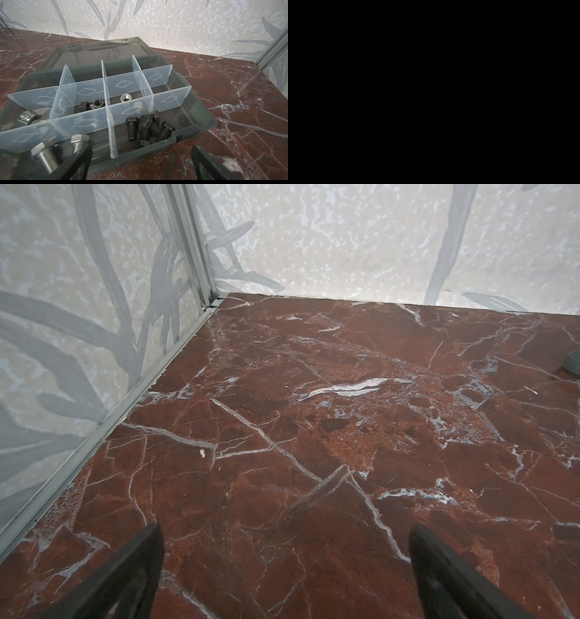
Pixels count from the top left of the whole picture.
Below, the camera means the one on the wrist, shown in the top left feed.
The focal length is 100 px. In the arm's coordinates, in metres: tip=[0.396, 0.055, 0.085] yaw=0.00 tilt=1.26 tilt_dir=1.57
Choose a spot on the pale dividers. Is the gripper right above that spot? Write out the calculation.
Pale dividers: pixel (129, 109)
Spot straight below the gripper: (138, 158)
Offset right in the picture: about -0.016 m
Offset up in the picture: about 0.066 m
Picture right, in the arm's axes = (cos(yaw), sin(yaw)) = (cos(0.00), sin(0.00)) = (1.000, 0.000)
Picture up, in the arm's axes = (-sin(yaw), cos(yaw)) = (0.000, 1.000)
Move = offset right * picture right + offset up * picture up = -0.016 * (1.000, 0.000) + 0.066 * (0.000, 1.000) = (-0.016, 0.066) m
Target = tip + move = (0.396, 0.055) + (-0.016, 0.066) = (0.380, 0.121) m
Distance to move = sqrt((-0.016)^2 + 0.066^2) = 0.068 m
Lined up (within 0.02 m)? 0.068 >= 0.02, so no
